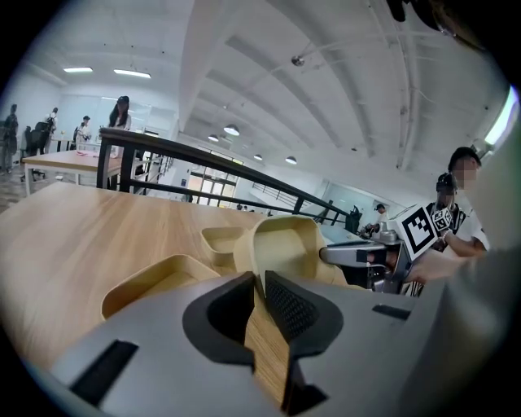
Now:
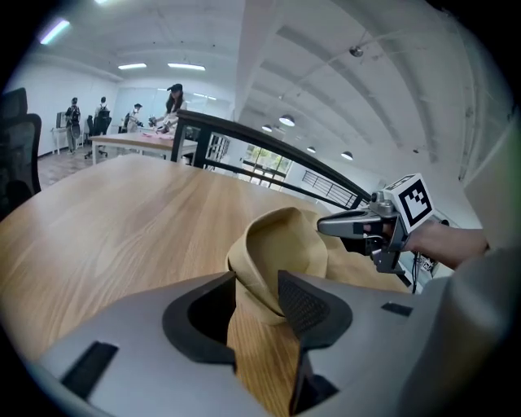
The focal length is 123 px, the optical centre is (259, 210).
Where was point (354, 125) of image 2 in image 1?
[296, 132]
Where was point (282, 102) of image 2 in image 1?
[227, 111]
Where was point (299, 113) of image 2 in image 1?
[243, 122]
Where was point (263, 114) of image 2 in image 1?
[209, 124]
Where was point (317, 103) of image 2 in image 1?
[261, 112]
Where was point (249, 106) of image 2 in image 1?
[195, 115]
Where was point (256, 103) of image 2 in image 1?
[202, 112]
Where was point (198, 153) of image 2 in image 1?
[122, 174]
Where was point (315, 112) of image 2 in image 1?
[259, 121]
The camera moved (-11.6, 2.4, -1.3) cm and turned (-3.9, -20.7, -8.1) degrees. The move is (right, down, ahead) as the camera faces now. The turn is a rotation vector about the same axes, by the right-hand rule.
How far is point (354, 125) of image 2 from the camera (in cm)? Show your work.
In image 1: (296, 132)
Lens distortion: too large to triangulate
Depth: about 334.3 cm
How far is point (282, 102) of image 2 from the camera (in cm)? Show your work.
In image 1: (227, 111)
Lens distortion: too large to triangulate
Depth: about 367.5 cm
